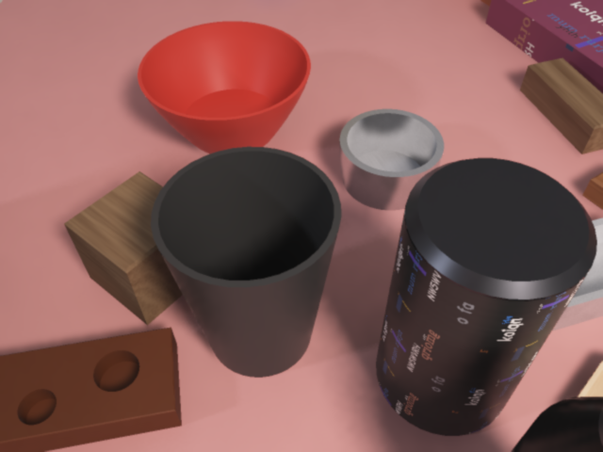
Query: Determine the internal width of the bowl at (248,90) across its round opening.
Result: 11.0 cm.
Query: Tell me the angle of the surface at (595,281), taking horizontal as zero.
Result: 0°.
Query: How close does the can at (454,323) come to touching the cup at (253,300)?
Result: 2.4 cm.
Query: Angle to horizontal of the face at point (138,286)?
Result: 90°.
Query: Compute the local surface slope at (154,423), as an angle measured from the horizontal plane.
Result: 90°.
